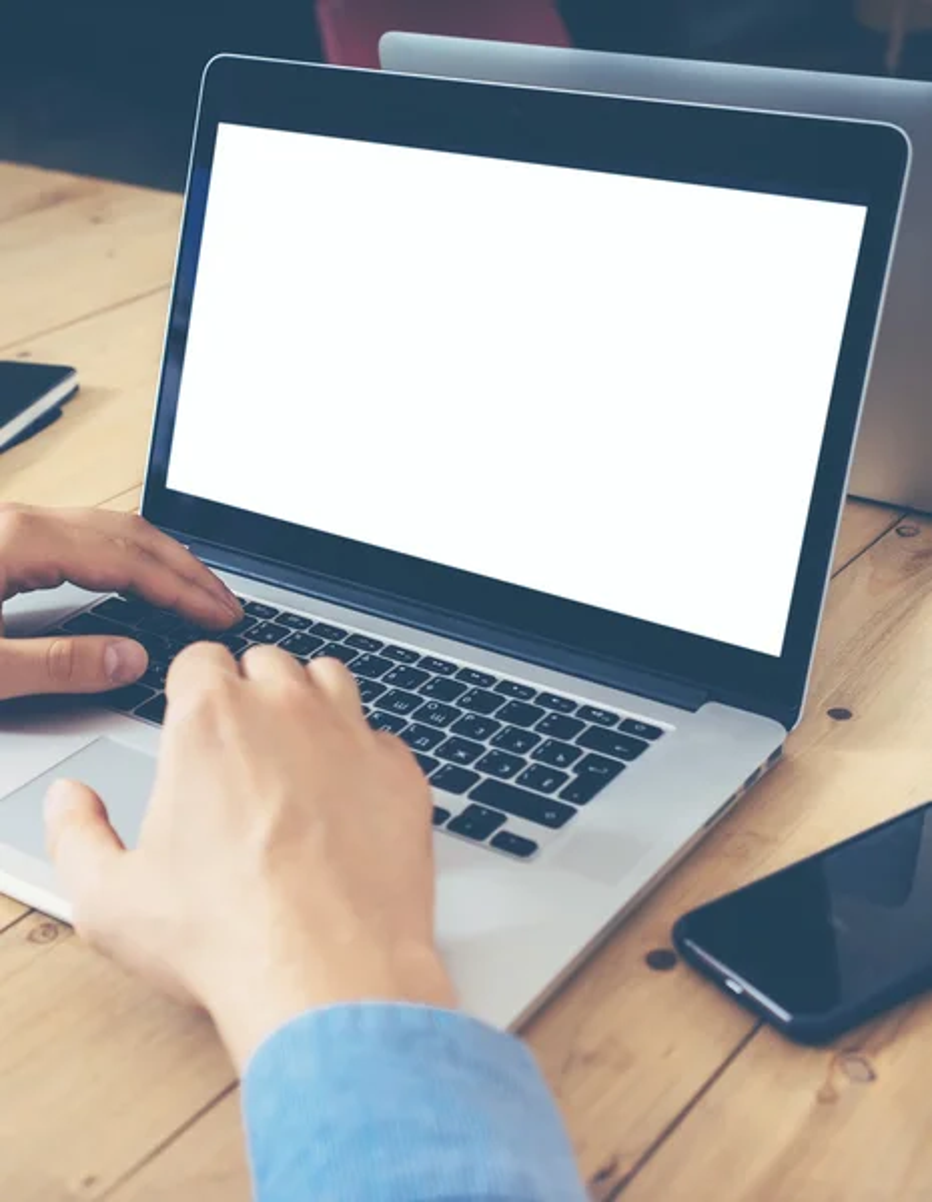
need width of the laptop lid @ (528,363)
Use centimeters. Leave out the unit.
29.0
How far back from the lens is the laptop hinge @ (451,628)? Use centimeters. Leave out the unit.
97.1
Check whether the width of the screen bezel @ (582,147) is under 20cm.
No.
Tell me how far it is between the laptop lid @ (528,363) and the laptop keyboard @ (423,706). Use centimeters. Leave out the unit.
15.3
